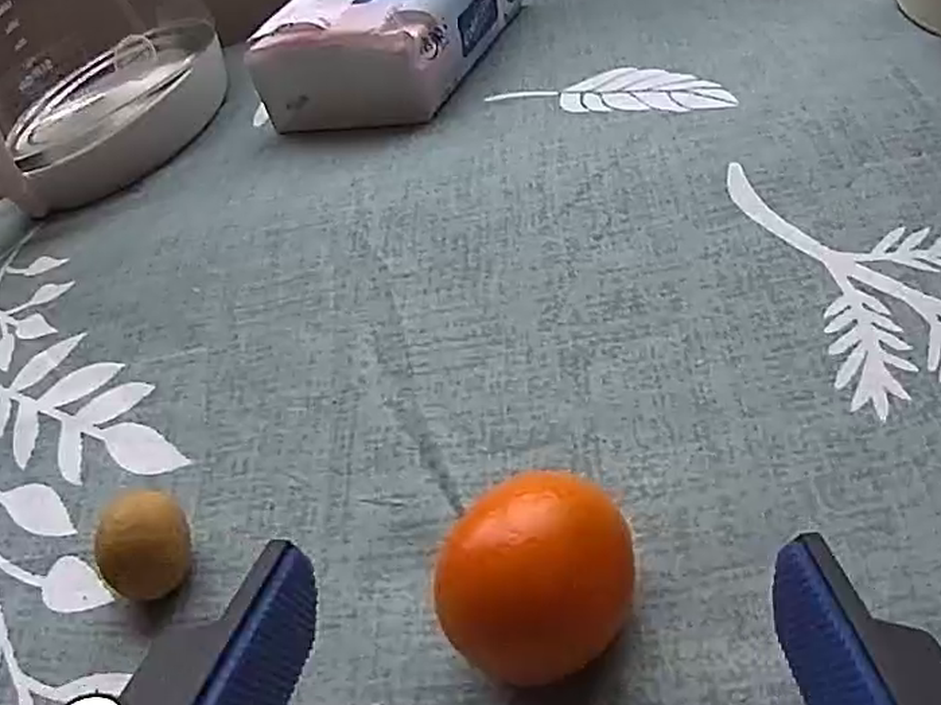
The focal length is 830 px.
Working left-to-right across the frame, which of the loose orange at pixel (532,576) and the kiwi gets handled last, the loose orange at pixel (532,576) or the kiwi?
the loose orange

Suppose the frame gets spun around a half turn. Would the kiwi then be to the left or right of the loose orange at pixel (532,576)?
right

